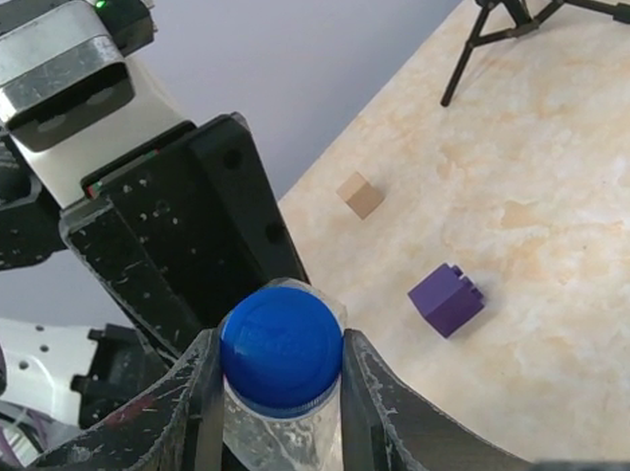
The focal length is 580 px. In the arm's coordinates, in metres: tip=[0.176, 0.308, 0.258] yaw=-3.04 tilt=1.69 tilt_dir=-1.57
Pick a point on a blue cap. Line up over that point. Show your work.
Blue cap: at (280, 345)
Where the gripper would land: (287, 344)
Offset right in the image ~ 0.006 m
Offset up in the image ~ -0.011 m
Image right, in the arm's axes = (cos(yaw), sin(yaw)) = (cos(-3.04), sin(-3.04)) = (-0.995, -0.101)
Image up, in the arm's axes = (-sin(yaw), cos(yaw)) = (0.101, -0.995)
Move = offset right * image right + offset up * image up = 0.006 * (-0.995, -0.101) + (-0.011) * (0.101, -0.995) = (-0.007, 0.010) m
New position = tip + move = (0.176, 0.308) + (-0.007, 0.010) = (0.169, 0.318) m
Length of the move = sqrt((-0.007)**2 + 0.010**2) = 0.012 m
Lined up to begin with (within 0.02 m)? 0.012 < 0.02, so yes
